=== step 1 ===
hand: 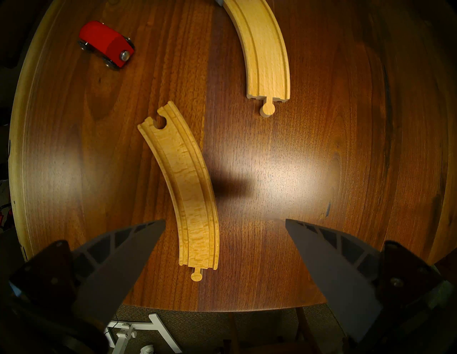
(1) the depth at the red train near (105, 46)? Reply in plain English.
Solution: In camera coordinates, the red train near (105, 46) has a depth of 116 millimetres.
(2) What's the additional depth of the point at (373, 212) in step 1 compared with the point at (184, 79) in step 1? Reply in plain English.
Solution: The depth of the point at (373, 212) in step 1 exceeds that of the point at (184, 79) in step 1 by 31 millimetres.
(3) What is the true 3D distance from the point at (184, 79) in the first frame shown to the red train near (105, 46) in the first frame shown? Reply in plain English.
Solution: Taking depth into account, the point at (184, 79) in the first frame shown and the red train near (105, 46) in the first frame shown are 73 millimetres apart.
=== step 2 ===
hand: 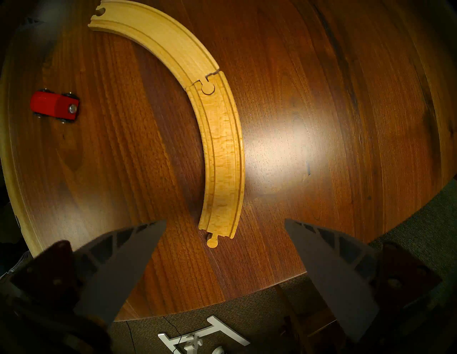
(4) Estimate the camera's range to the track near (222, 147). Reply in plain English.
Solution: Seen from the camera, the track near (222, 147) lies at a depth of 169 millimetres.
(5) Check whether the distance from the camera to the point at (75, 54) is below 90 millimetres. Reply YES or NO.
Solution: NO
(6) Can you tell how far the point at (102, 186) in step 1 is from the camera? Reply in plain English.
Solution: The distance between the lens and the point at (102, 186) in step 1 is 166 millimetres.
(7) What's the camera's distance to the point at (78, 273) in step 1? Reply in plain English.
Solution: From the look of it, the point at (78, 273) in step 1 is 52 millimetres from the camera.
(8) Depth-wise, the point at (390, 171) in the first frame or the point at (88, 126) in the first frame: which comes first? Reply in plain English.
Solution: Between the point at (390, 171) in the first frame and the point at (88, 126) in the first frame, the one closer to the camera is the point at (88, 126) in the first frame.
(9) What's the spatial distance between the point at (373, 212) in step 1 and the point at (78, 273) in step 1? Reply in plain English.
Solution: The point at (373, 212) in step 1 and the point at (78, 273) in step 1 are 276 millimetres apart.
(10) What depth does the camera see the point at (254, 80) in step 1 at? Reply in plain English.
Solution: From where the picture was taken, the point at (254, 80) in step 1 is about 154 millimetres away.
